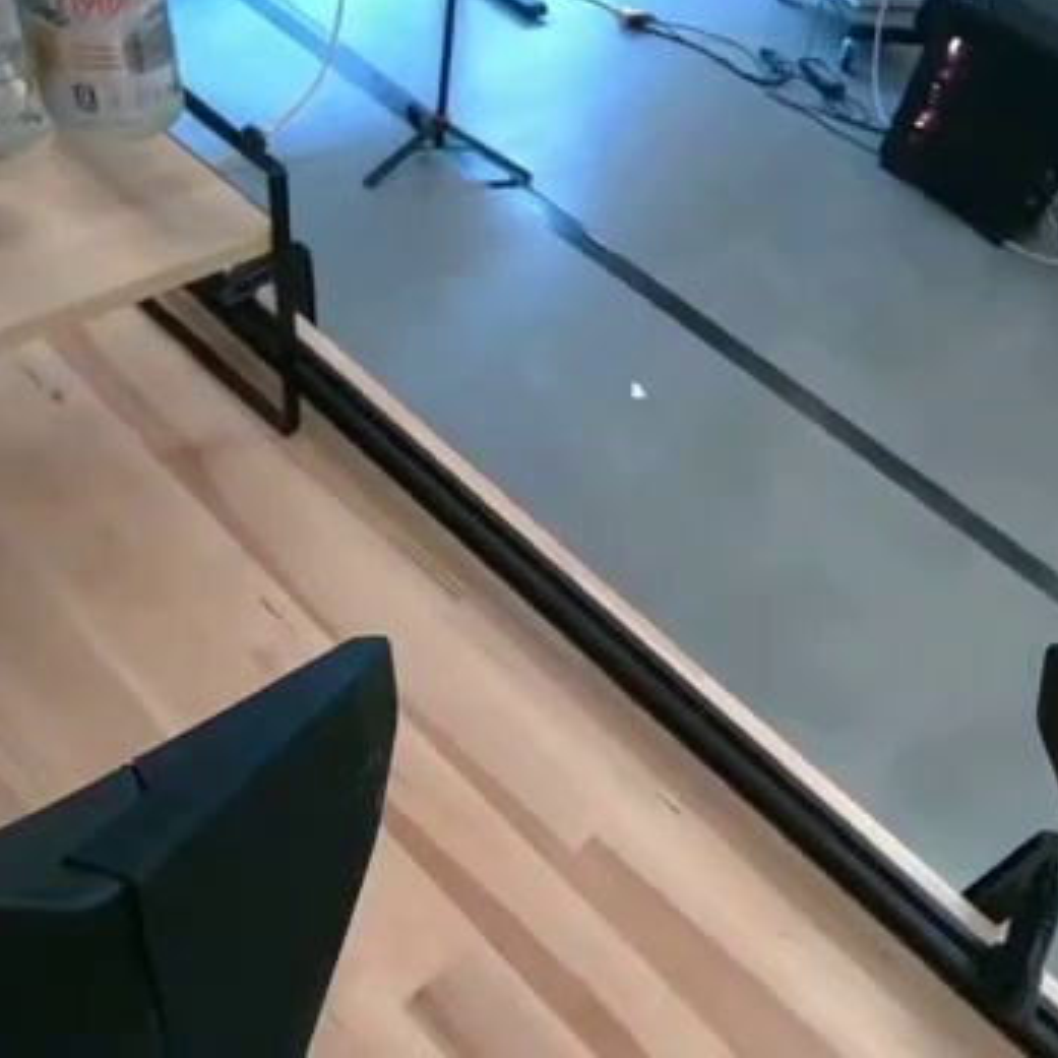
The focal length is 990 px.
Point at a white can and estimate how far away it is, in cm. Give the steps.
Position in the image: (86, 62)
Endpoints: (34, 55), (172, 35)
Apparent size = √((172 − 34)² + (55 − 35)²) = 139 px
True size ≈ 5.6 cm
Depth = focal length × true size / apparent size = 990 × 5.6 / 139 = 39.9 cm
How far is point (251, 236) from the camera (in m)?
0.48
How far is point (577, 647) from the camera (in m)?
0.55
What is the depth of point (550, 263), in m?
2.25
